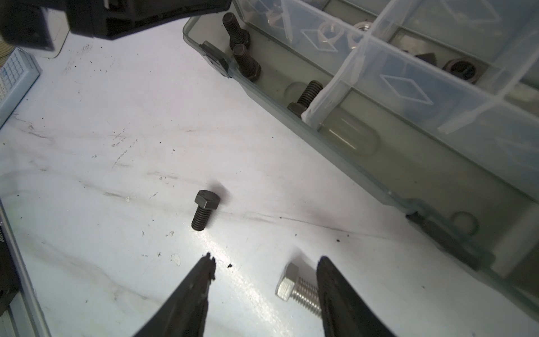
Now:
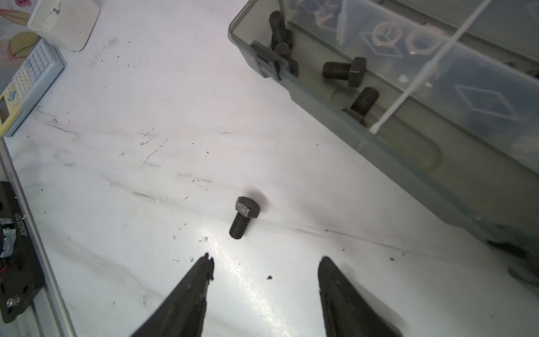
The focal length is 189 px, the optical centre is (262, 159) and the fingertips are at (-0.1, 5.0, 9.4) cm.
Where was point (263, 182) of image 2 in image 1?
[224, 176]
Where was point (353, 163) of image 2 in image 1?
[304, 153]
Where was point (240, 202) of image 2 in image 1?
[199, 195]
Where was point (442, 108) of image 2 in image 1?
[379, 97]
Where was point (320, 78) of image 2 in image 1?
[276, 74]
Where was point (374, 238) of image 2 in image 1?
[323, 222]
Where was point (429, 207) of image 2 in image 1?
[368, 191]
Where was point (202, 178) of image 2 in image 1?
[169, 175]
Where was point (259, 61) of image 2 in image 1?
[211, 60]
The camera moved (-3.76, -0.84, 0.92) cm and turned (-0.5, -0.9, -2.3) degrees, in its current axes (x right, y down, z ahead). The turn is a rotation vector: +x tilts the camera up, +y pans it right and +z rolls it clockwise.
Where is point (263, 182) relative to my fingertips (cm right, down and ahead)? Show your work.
In image 1: (224, 176)
Lens distortion: small
Without the rotation = (224, 176) rotated by (0.5, 0.9, 2.3) degrees = (226, 173)
Parallax in x = 226 − 263 = -37 px
Pixels from centre = 226 − 262 = -36 px
Depth = (focal length × move right − pixels from centre × move ahead) ÷ parallax = (189 × (-3.76) − (-36) × 0.92) ÷ (-37) = (-710.64 − (-33.12)) ÷ (-37) = -677.52 ÷ (-37) = 18.3 cm
Right of the camera ≈ 0.0 cm
Down from the camera ≈ 2.1 cm
From the fingertips = (right, down, depth) − fingertips = (0.0, 2.1, 18.3) − (-0.1, 5.0, 9.4) = (0.1, -2.9, 8.9) cm
Is that point where the fingertips would close? no
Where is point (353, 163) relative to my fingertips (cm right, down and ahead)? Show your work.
In image 1: (304, 153)
Lens distortion: small
Without the rotation = (304, 153) rotated by (0.5, 0.9, 2.3) degrees = (307, 153)
Parallax in x = 307 − 353 = -46 px
Pixels from centre = 307 − 262 = 45 px
Depth = (focal length × move right − pixels from centre × move ahead) ÷ parallax = (189 × (-3.76) − 45 × 0.92) ÷ (-46) = (-710.64 − 41.4) ÷ (-46) = -752.04 ÷ (-46) = 16.3 cm
Right of the camera = (x − centre x) × depth ÷ focal length = (353 − 262) × 16.3 ÷ 189 = 7.8 cm
Down from the camera = (y − centre y) × depth ÷ focal length = (163 − 159) × 16.3 ÷ 189 = 0.3 cm
From the fingertips = (right, down, depth) − fingertips = (7.8, 0.3, 16.3) − (-0.1, 5.0, 9.4) = (7.9, -4.7, 6.9) cm
Is that point where the fingertips would close? no
